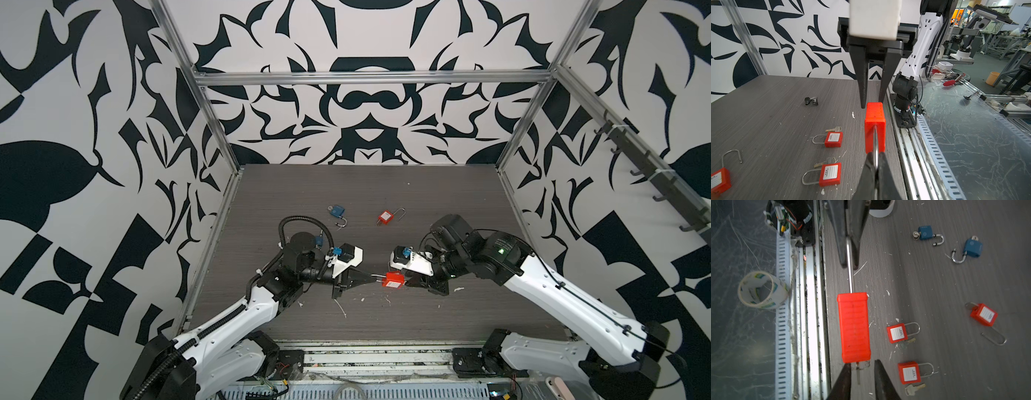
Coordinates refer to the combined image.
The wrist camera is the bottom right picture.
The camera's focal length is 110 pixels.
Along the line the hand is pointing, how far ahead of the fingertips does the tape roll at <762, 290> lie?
Around 23.7 cm to go.

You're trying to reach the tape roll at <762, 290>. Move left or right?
Left, as far as I can tell.

